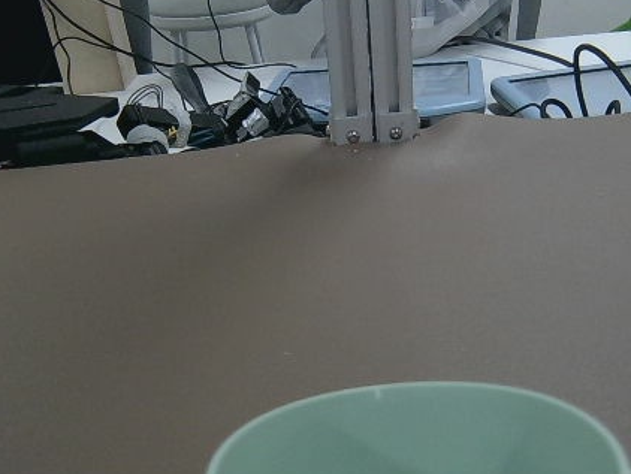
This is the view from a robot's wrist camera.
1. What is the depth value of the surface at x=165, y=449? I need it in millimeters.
about 280 millimeters
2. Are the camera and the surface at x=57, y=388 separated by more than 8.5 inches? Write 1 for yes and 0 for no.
1
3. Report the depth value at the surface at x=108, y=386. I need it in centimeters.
about 32.0 centimeters
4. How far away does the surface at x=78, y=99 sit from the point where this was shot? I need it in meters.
about 0.678 meters
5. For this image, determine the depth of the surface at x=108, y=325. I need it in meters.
about 0.364 meters
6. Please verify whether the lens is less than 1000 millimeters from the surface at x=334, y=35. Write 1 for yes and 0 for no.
1
